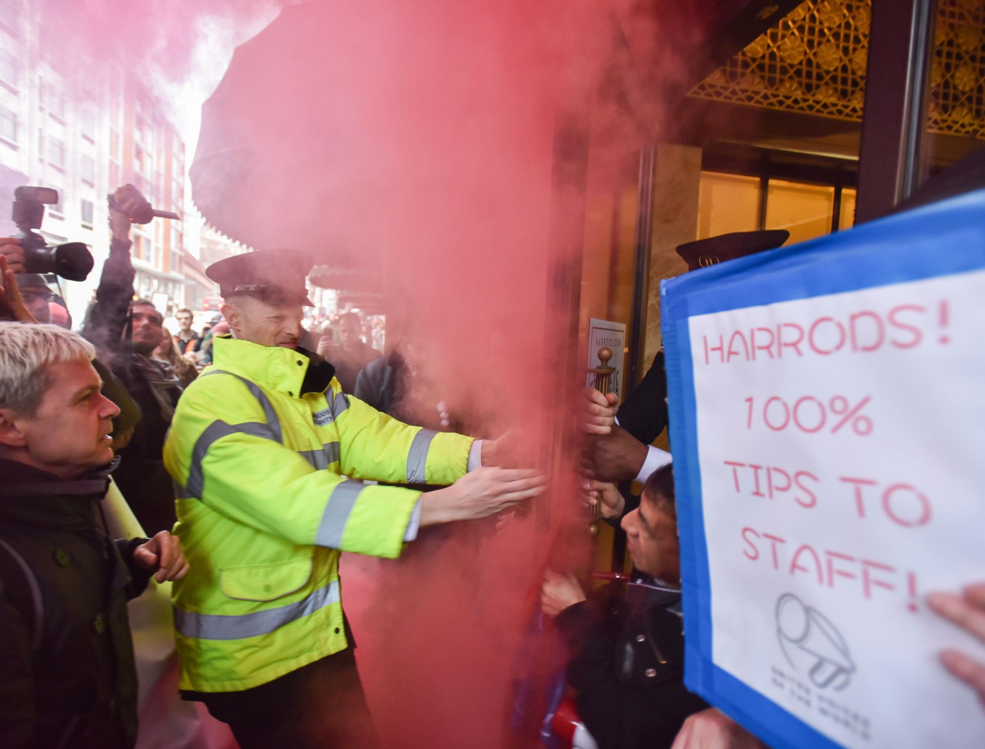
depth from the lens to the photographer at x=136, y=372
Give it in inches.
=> The depth is 89.1 inches.
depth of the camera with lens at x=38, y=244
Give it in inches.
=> The depth is 68.0 inches.
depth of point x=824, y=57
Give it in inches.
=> The depth is 125.7 inches.
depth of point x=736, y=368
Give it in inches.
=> The depth is 35.2 inches.
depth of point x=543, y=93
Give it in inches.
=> The depth is 70.8 inches.
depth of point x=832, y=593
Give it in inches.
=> The depth is 31.5 inches.
